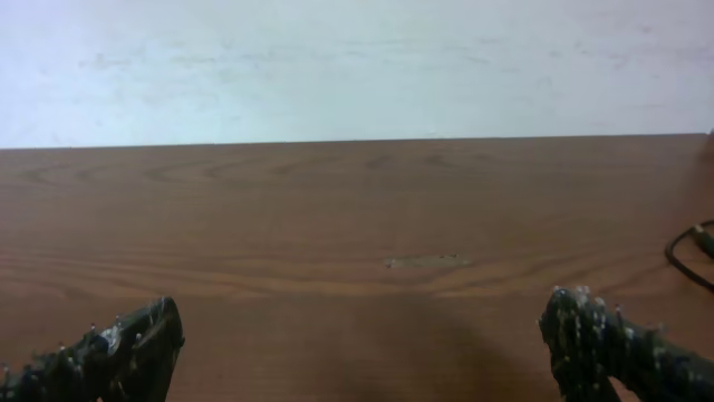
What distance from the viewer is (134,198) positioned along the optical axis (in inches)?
19.01

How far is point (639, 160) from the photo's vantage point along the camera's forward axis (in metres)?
0.523

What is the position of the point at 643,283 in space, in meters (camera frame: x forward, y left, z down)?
(0.323, -0.261, 0.076)

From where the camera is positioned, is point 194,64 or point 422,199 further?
point 194,64

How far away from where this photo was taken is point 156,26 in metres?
0.535

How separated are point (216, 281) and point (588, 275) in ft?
1.144

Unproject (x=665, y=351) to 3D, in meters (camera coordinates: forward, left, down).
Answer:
(0.065, -0.056, 0.028)

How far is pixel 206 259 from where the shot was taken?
0.374 meters

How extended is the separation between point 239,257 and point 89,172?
0.353 m

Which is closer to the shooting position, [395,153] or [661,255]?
[661,255]

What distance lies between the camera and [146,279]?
351mm

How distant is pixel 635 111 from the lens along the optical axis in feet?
1.887

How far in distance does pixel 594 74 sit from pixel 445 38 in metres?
0.237

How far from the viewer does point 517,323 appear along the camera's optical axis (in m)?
0.292

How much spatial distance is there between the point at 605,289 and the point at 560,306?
0.292 meters

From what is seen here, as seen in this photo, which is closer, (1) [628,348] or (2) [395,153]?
(1) [628,348]

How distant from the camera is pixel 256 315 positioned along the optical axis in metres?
0.310
